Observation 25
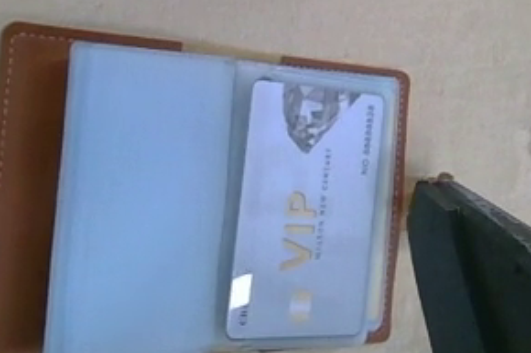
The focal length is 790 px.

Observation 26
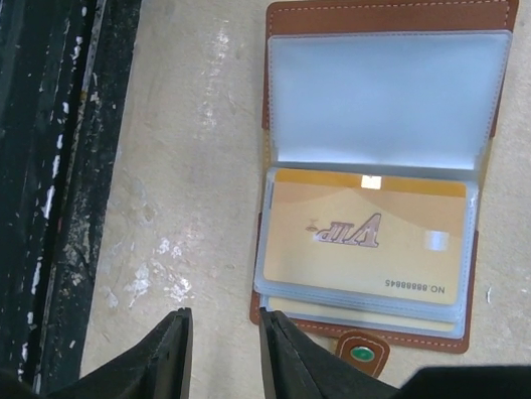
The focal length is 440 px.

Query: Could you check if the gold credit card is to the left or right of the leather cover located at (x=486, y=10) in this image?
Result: left
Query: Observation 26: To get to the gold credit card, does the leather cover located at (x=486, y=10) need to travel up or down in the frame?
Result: down
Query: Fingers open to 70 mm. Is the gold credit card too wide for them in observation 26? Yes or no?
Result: no
